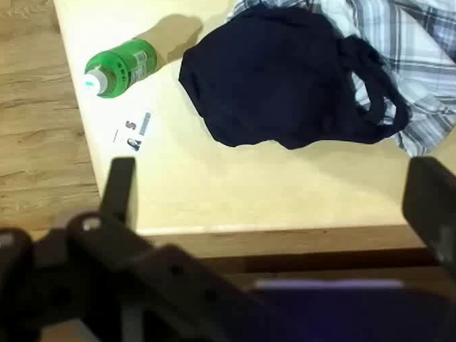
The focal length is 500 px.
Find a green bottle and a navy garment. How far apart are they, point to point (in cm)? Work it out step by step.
Green bottle: pixel (123, 66), depth ≈ 68.7 cm
Navy garment: pixel (273, 79), depth ≈ 73.1 cm
Offset in the image plane ≈ 21.5 cm
Depth offset = 73.1 − 68.7 = 4.4 cm
Straight-line distance = √(offset in the image plane² + depth offset²) = √(21.5² + 4.4²) = 21.9 cm
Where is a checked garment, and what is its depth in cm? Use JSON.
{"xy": [429, 25], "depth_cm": 63.7}
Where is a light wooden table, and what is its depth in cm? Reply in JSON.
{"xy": [205, 174], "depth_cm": 86.9}
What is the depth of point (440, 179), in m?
0.142
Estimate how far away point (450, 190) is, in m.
0.136
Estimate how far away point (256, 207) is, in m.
0.860
